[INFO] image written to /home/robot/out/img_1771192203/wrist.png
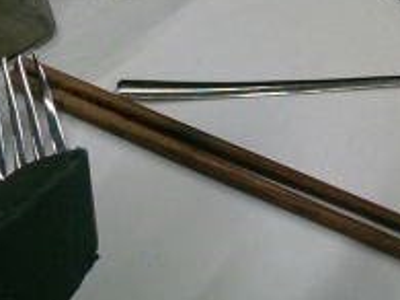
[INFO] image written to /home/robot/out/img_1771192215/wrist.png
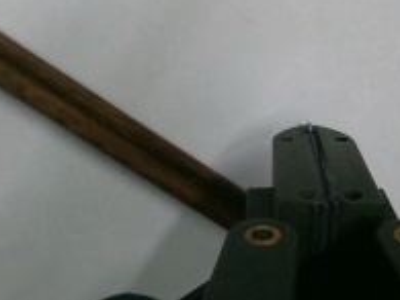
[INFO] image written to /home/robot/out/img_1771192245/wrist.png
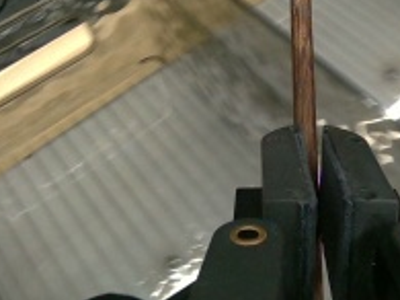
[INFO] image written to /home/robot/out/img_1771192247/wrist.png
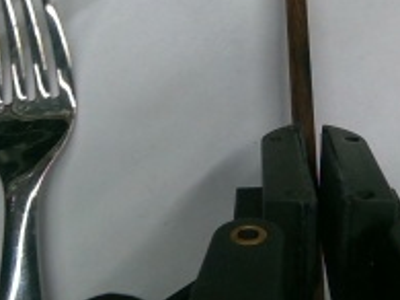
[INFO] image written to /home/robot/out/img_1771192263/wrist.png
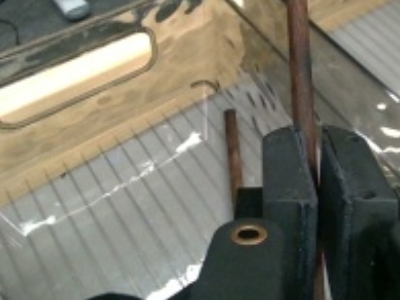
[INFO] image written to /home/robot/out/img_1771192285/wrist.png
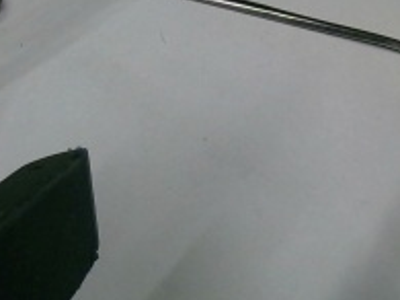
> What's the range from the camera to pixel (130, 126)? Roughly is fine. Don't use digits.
One hundred fifty-two millimetres.
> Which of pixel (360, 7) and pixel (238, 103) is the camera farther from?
Pixel (360, 7).
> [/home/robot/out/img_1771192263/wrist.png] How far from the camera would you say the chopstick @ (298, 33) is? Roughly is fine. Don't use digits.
One hundred seventeen millimetres.
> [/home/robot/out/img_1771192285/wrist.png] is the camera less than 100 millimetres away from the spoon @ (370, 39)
No.
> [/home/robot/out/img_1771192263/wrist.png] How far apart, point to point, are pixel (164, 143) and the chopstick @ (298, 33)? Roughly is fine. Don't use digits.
One hundred fifty-four millimetres.
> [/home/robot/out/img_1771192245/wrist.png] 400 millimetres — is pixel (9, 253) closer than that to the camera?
Yes.
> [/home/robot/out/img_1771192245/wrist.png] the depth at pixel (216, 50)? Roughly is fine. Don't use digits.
Two hundred twenty-one millimetres.
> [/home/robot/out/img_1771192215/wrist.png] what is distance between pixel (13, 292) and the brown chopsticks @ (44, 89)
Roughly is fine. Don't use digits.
Forty-eight millimetres.
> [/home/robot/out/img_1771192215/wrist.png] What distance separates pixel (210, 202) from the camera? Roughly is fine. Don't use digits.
One hundred twelve millimetres.
